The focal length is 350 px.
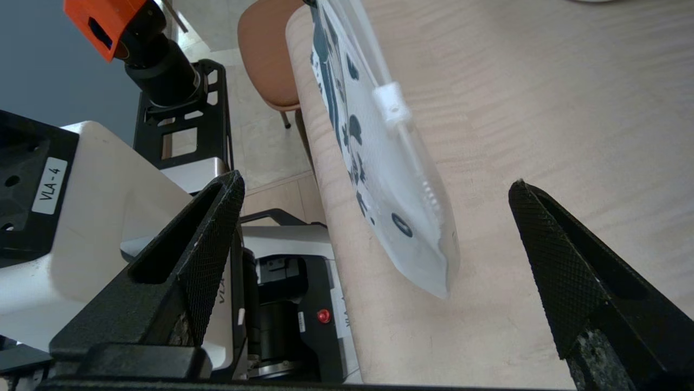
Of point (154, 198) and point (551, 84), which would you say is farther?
point (154, 198)

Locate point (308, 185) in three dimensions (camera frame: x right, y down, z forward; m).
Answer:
(-0.143, -0.030, 1.279)

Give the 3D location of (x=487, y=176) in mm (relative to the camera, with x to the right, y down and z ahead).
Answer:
(98, -12, 246)

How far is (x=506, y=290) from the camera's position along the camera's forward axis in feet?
0.653

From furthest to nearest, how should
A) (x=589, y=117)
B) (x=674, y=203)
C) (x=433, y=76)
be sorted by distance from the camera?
(x=433, y=76) > (x=589, y=117) > (x=674, y=203)

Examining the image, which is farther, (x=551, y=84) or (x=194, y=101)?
(x=194, y=101)

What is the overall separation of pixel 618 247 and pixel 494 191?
0.076 metres

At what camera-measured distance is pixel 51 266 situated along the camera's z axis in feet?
0.673

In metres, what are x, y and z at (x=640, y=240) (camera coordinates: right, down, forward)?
(0.167, 0.027, 0.197)

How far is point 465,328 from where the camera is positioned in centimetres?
19.3

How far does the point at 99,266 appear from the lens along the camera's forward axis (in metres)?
0.239

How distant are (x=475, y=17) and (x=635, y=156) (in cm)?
18.8

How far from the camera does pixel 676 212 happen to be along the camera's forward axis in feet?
0.660

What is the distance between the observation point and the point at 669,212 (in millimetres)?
202

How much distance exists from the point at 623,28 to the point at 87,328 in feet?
1.246

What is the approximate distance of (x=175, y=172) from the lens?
1.713 feet

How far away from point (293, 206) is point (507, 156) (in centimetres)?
104.6

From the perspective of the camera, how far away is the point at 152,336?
0.063m

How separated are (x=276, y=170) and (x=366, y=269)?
3.829 ft

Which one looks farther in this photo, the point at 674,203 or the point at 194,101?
the point at 194,101

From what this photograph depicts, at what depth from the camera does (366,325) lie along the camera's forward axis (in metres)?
0.208

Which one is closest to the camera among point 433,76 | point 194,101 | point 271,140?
point 433,76

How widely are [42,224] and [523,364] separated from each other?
0.286 metres
